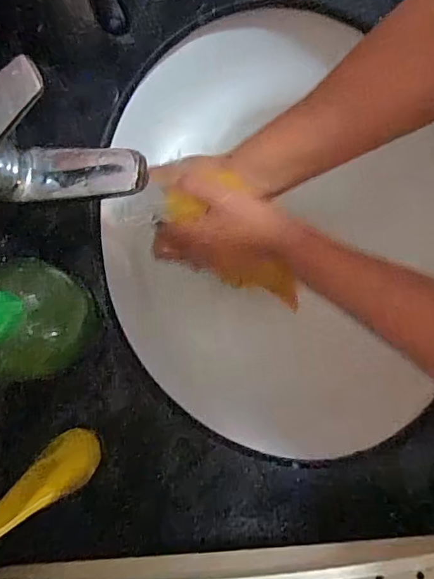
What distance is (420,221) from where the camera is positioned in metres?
0.491

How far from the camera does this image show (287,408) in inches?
19.16

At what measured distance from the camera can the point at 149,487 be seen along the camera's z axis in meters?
0.389

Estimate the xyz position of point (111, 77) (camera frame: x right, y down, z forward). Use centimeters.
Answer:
(-10.9, -22.0, 44.9)

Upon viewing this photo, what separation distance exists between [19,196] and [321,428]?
337 millimetres

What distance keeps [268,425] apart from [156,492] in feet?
0.434

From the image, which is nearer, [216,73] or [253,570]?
[253,570]

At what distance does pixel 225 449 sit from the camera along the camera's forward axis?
16.03 inches

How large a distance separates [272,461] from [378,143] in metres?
0.267

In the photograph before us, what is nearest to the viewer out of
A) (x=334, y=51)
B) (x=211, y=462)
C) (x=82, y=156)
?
(x=82, y=156)

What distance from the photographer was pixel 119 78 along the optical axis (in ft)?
1.477

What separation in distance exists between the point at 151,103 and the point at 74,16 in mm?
157

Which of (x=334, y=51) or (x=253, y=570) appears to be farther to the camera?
(x=334, y=51)

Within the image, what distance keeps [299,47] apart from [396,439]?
42.2cm

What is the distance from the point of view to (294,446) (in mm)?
463

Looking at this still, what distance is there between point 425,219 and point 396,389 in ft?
0.557

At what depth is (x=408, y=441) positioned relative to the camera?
0.413 meters

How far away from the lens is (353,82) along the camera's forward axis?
0.330m

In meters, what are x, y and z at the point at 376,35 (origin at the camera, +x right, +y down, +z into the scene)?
(0.115, -0.183, 0.314)

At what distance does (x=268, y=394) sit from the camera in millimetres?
494

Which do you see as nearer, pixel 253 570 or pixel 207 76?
pixel 253 570

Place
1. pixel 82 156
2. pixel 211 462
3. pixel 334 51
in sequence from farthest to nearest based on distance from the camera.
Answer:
pixel 334 51, pixel 211 462, pixel 82 156

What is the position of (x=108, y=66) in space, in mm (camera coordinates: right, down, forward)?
(-112, -229, 442)
